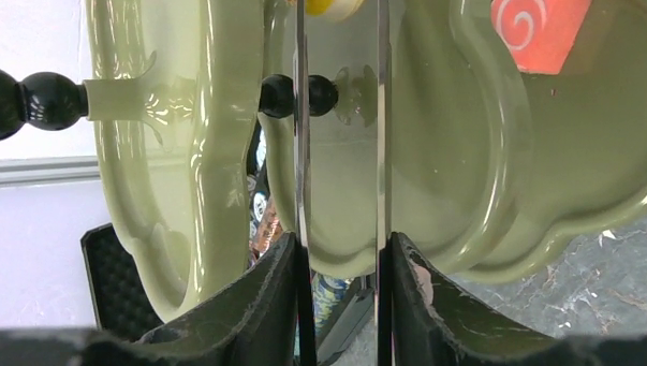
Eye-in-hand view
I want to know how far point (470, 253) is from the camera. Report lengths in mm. 204 mm
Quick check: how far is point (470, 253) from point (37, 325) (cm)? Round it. 65 cm
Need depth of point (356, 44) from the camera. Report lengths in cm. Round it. 26 cm
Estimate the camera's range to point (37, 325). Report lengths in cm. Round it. 64 cm
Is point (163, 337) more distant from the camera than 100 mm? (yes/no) no
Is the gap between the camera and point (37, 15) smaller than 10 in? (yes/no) no
